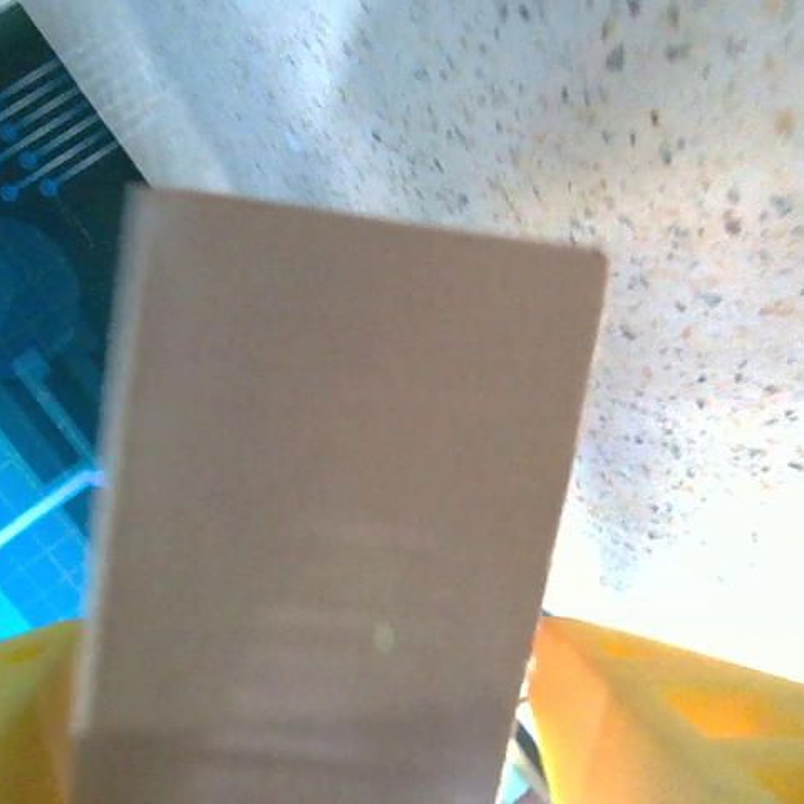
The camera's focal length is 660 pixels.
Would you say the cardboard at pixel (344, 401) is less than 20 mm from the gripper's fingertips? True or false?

False

